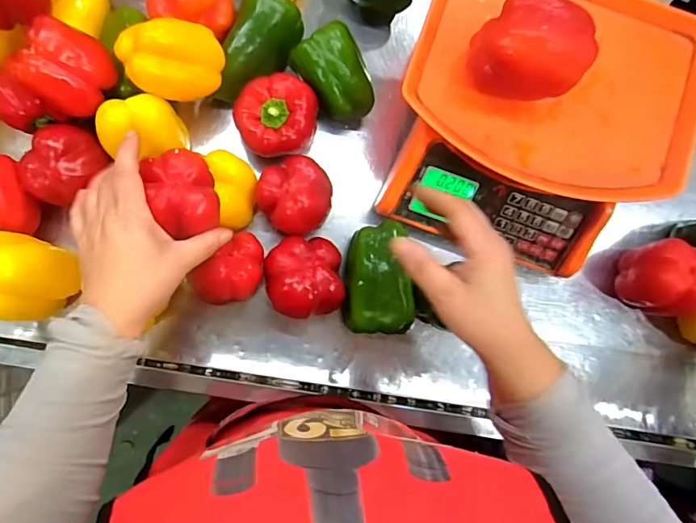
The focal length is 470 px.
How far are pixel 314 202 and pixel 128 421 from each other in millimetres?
1039

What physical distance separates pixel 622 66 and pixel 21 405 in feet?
1.989

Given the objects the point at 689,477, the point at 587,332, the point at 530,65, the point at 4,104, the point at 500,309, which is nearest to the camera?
the point at 500,309

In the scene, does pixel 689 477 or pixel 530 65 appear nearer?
pixel 530 65

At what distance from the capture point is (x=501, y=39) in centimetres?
39.7

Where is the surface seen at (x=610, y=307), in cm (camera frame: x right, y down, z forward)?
(30.7, 5.2, 59.0)

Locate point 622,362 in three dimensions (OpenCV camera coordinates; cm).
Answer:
(31.7, 11.6, 58.9)

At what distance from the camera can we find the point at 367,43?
1.880 ft

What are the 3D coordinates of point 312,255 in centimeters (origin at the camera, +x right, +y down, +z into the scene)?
(-3.9, -0.8, 48.4)

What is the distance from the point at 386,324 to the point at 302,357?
0.364ft

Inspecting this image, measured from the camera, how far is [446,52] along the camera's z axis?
0.457 metres

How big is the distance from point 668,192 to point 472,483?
0.366m

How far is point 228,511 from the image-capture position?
224mm

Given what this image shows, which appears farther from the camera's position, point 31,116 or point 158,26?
point 31,116

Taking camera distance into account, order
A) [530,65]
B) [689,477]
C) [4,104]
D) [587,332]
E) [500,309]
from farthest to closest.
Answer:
[689,477] → [587,332] → [4,104] → [530,65] → [500,309]

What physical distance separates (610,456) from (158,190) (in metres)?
0.394

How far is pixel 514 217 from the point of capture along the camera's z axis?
0.524 metres

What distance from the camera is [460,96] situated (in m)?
0.456

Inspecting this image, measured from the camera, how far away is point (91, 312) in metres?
0.333

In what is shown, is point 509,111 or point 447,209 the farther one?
point 509,111

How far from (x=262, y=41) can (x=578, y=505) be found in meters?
0.496

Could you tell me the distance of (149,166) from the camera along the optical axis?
0.382 m

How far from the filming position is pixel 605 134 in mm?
473
